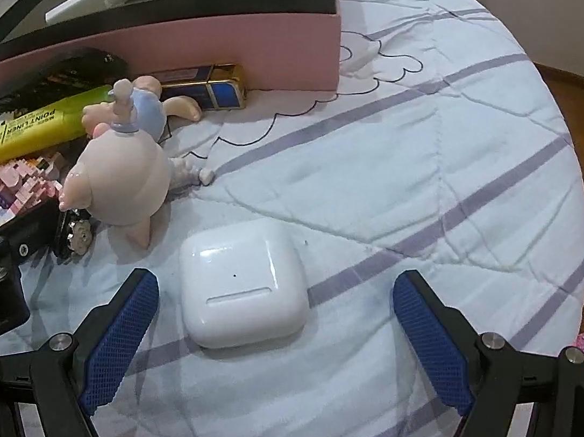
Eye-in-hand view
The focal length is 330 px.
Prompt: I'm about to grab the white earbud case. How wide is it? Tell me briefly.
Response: Approximately 42 mm.

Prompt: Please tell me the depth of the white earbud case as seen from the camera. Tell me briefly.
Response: Estimated at 101 mm.

